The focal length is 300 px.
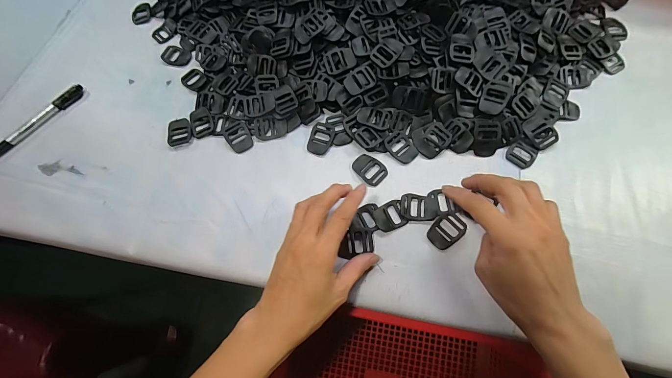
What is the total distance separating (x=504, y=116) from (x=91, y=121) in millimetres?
512

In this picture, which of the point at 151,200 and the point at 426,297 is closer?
the point at 426,297

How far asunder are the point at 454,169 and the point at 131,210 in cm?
37.2

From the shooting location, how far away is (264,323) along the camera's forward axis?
0.790 ft

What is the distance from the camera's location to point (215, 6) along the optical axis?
1.398ft

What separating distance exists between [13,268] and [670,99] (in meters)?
1.408

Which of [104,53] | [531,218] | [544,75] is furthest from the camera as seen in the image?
[104,53]

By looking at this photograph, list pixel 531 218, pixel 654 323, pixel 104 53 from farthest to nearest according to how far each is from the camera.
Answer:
pixel 104 53 → pixel 654 323 → pixel 531 218

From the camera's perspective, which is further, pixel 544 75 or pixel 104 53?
pixel 104 53

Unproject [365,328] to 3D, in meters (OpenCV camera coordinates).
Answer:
(0.040, 0.187, 0.402)

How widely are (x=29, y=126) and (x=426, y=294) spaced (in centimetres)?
52.2

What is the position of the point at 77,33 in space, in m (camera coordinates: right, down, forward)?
(-0.394, -0.237, 0.456)

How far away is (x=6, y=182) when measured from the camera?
0.366 meters

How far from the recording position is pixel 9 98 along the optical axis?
1.360ft

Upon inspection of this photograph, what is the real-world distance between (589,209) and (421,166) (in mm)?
183

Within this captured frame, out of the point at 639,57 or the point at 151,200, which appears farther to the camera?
the point at 639,57

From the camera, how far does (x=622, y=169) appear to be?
337 mm

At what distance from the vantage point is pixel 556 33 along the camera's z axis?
15.25 inches

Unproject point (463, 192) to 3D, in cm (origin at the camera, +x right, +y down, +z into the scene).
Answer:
(11.4, 0.3, 26.9)

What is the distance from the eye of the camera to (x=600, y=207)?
0.323 m

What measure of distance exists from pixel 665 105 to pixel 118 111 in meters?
0.687

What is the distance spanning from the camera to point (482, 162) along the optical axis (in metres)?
0.341

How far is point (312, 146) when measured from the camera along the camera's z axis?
35.6 cm
